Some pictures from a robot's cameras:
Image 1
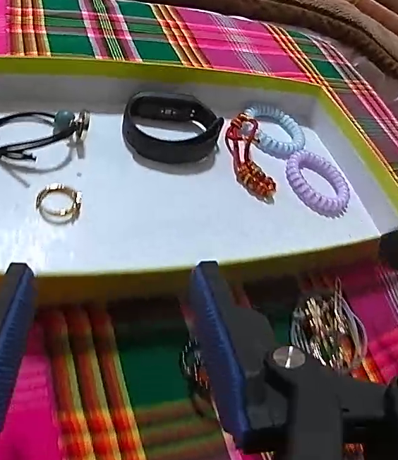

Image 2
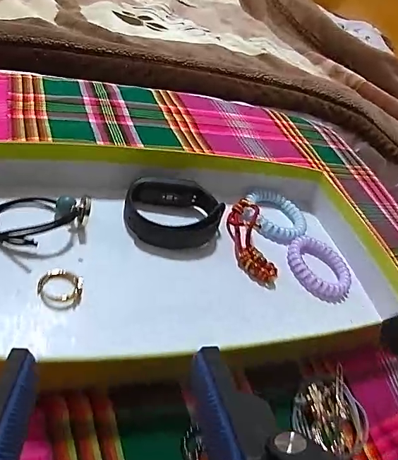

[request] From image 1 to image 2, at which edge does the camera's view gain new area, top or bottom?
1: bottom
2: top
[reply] 2
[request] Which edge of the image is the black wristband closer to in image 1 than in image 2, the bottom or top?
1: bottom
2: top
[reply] 2
